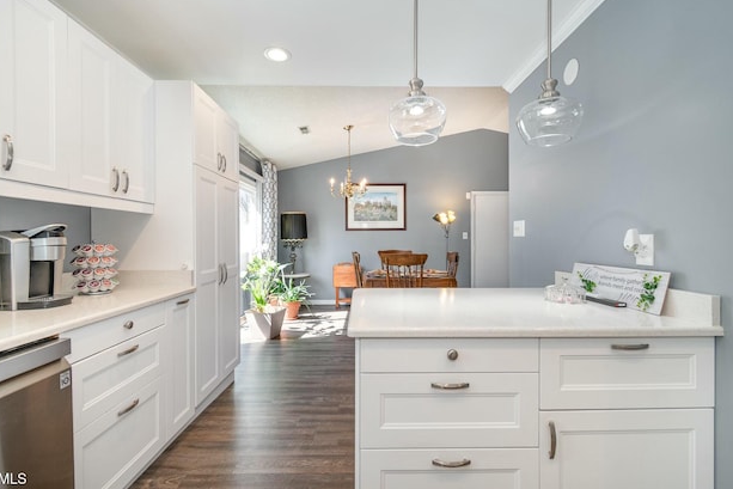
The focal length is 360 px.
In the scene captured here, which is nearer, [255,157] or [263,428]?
[263,428]

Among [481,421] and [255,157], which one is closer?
[481,421]

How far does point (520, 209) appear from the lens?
103 inches

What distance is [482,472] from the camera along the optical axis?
3.83 feet

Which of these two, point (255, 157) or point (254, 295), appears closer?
point (254, 295)

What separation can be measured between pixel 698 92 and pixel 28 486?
2.46 metres

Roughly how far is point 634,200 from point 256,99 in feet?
11.1

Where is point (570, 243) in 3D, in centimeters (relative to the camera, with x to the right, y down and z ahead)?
(115, -1, 201)

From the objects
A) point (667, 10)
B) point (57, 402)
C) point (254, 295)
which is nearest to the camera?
point (57, 402)

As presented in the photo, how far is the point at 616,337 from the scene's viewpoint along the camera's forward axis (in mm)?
1158

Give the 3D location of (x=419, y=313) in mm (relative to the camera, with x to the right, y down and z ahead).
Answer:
(202, 267, 1372)

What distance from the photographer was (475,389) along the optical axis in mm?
1160

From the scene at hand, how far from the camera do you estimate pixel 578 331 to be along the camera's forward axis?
3.75ft

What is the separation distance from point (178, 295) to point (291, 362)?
153 centimetres

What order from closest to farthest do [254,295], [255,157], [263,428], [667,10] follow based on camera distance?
[667,10]
[263,428]
[254,295]
[255,157]

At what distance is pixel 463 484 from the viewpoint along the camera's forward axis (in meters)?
1.16

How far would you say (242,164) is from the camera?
493 cm

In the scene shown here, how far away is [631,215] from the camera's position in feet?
5.12

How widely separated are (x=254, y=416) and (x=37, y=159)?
5.75ft

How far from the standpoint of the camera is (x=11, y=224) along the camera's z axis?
1655mm

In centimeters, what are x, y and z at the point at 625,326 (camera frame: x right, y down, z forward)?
(84, 27, 115)

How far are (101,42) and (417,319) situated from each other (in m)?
2.00

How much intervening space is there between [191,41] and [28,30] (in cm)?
89
